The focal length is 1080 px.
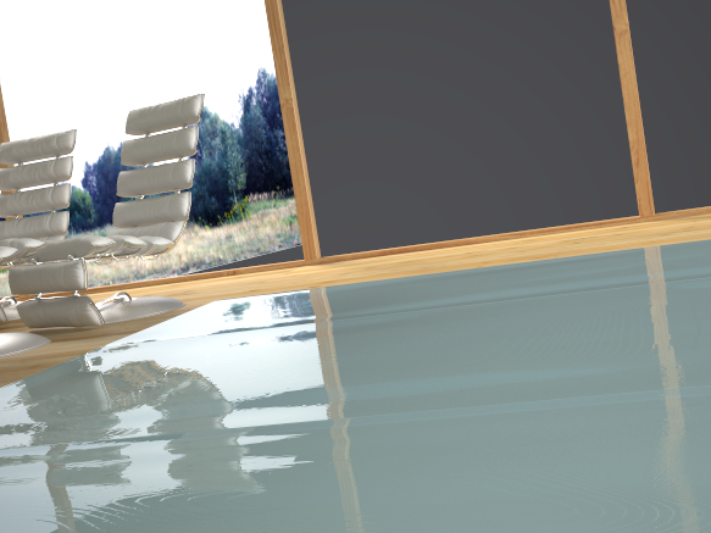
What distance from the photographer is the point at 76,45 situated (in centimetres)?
644

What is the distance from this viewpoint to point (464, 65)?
19.2 feet

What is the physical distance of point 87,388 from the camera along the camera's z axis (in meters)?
3.11

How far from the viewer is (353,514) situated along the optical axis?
1606 mm

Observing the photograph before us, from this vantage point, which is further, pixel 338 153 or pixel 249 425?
pixel 338 153

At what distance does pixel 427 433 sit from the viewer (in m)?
2.01

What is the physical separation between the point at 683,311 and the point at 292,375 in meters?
1.04

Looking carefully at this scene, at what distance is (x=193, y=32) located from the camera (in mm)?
6237

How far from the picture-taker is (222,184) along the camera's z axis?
6.31 meters

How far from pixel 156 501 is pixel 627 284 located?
6.87 ft

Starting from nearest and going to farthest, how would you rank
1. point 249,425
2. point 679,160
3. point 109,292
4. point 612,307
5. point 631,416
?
point 631,416
point 249,425
point 612,307
point 679,160
point 109,292

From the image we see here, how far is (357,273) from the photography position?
5277mm

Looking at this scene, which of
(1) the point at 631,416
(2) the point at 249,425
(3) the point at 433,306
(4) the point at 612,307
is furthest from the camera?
(3) the point at 433,306

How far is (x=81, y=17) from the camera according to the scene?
641cm

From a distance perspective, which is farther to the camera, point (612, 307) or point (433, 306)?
point (433, 306)

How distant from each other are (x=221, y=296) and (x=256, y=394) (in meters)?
2.58

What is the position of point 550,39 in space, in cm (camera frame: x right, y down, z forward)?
(104, -121, 572)

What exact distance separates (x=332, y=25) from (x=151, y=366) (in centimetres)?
320

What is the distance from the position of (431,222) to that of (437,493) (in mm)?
4417

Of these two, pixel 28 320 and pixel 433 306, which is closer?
pixel 433 306

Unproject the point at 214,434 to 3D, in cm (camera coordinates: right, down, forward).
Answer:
(-29, 35, 227)

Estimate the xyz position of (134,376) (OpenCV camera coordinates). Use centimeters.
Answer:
(-65, 32, 319)

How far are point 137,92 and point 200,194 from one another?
2.36ft
